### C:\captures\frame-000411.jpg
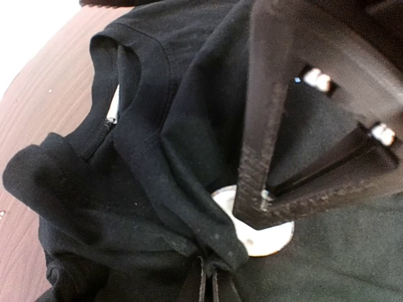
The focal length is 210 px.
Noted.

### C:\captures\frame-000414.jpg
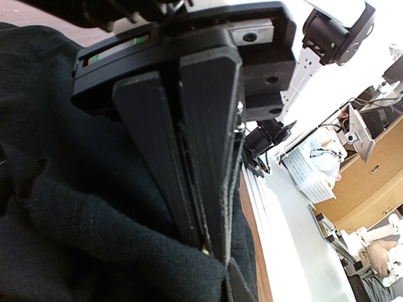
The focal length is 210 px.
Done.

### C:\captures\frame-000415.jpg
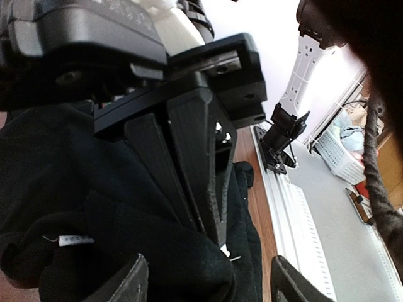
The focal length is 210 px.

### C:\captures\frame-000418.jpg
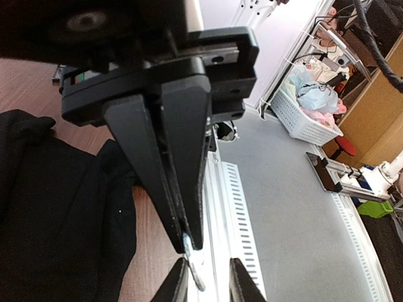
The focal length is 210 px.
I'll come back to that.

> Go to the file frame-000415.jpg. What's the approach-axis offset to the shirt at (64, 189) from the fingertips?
111 millimetres along the approach axis.
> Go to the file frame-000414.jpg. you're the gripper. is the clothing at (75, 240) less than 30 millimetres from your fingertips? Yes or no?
No
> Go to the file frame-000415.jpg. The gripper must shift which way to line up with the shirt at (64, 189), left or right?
Left!
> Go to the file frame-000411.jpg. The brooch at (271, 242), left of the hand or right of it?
Right, that's it.
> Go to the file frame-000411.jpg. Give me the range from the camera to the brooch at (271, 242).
Roughly 89 millimetres.
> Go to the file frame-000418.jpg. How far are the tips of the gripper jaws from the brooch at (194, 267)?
7 millimetres.
